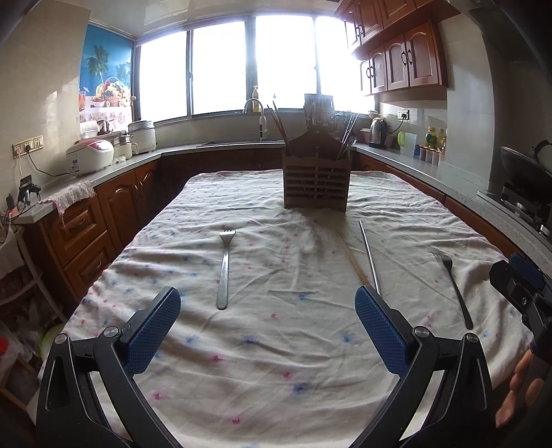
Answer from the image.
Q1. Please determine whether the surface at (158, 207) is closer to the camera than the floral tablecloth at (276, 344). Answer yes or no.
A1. no

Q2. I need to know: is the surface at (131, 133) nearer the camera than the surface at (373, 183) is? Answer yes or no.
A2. no

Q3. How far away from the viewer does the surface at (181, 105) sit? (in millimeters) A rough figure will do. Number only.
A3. 1883

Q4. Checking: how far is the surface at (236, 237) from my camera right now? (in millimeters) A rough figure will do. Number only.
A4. 360

